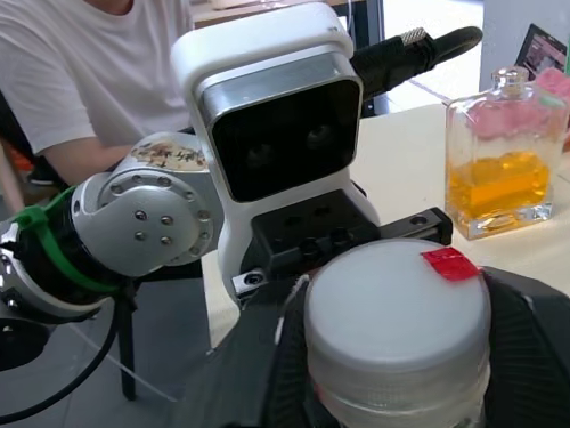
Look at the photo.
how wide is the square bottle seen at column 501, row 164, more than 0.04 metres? Yep
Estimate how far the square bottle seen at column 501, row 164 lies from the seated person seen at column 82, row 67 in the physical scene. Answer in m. 0.798
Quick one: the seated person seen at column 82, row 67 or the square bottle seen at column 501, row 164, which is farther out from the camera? seated person
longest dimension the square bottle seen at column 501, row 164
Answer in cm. 14.4
